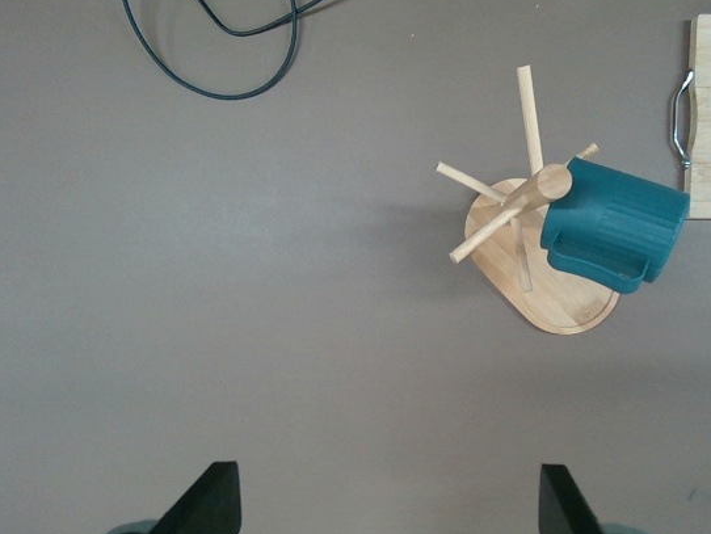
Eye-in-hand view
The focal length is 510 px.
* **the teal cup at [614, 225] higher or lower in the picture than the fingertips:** higher
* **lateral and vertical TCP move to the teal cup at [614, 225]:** right: 15.2 centimeters and up: 10.0 centimeters
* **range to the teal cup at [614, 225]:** 37.3 centimeters
